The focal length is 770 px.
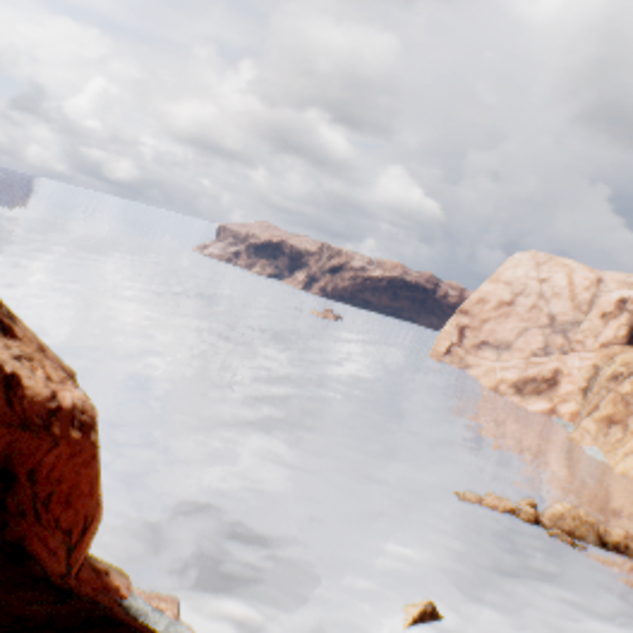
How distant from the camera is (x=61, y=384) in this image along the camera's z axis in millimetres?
19936

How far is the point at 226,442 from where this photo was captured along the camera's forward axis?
241 ft

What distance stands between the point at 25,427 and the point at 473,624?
42910 mm

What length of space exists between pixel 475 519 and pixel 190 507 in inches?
1116

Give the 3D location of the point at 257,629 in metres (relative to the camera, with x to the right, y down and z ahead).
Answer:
(-3.39, 15.98, 44.92)

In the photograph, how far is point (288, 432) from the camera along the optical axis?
82451 mm

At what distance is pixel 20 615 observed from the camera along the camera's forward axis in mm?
11497

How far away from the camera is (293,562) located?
54.1 m

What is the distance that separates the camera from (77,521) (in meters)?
18.9

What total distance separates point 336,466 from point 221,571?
1093 inches

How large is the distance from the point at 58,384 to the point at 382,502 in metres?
53.8

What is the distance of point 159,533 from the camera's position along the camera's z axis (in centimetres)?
5198

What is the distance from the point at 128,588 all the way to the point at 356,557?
18943 millimetres

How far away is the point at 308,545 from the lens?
57.3 metres

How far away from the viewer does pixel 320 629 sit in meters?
47.0

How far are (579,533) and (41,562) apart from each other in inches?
2729

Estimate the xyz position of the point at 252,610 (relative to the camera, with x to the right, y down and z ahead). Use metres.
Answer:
(-3.80, 15.64, 46.64)

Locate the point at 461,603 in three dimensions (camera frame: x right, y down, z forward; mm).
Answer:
(9188, 17934, 55991)
